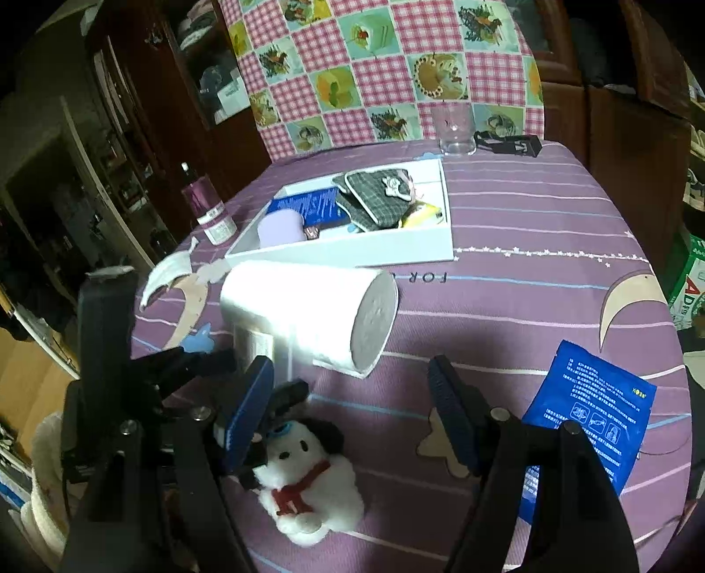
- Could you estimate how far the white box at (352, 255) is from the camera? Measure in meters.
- 0.274 metres
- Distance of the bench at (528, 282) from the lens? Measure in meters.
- 0.201 metres
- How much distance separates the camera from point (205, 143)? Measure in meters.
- 0.830 metres
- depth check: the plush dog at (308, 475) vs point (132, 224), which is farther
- point (132, 224)
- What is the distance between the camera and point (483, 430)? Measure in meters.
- 0.065 metres
